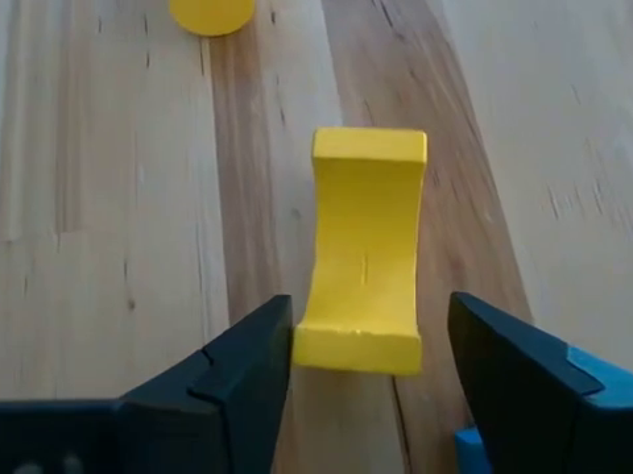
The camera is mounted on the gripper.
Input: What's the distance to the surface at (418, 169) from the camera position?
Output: 0.104 m
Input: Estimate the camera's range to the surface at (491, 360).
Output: 0.082 m
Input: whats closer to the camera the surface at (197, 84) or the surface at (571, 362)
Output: the surface at (571, 362)
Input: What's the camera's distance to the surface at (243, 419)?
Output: 0.068 m
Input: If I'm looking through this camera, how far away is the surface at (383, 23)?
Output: 0.153 m
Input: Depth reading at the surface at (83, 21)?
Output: 0.169 m
